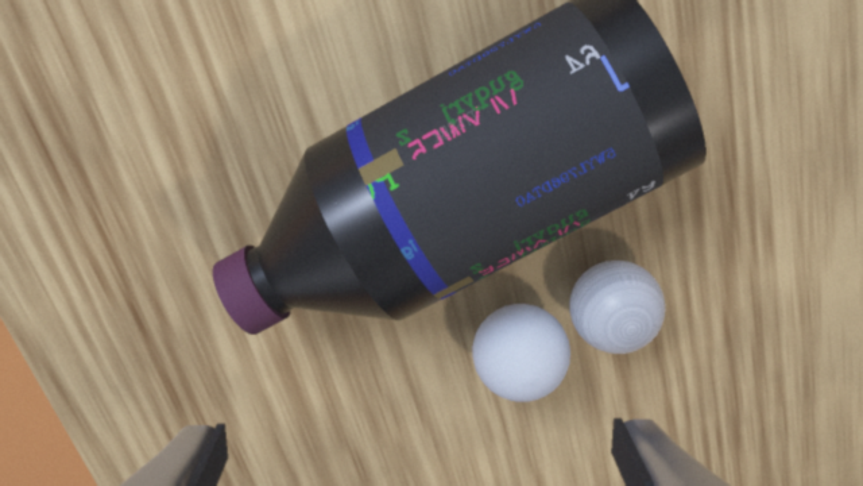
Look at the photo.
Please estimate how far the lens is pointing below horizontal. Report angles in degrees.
66
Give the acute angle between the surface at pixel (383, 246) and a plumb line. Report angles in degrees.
83
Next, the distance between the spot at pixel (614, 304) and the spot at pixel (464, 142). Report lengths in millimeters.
101
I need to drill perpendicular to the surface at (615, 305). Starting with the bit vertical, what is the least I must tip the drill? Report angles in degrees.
36
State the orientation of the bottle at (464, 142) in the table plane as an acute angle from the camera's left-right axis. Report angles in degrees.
28
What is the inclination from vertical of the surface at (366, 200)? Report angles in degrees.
56
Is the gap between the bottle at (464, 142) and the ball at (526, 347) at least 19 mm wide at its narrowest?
yep
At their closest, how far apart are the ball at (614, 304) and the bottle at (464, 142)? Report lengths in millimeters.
35
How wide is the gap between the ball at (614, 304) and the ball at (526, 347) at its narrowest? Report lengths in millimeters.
4
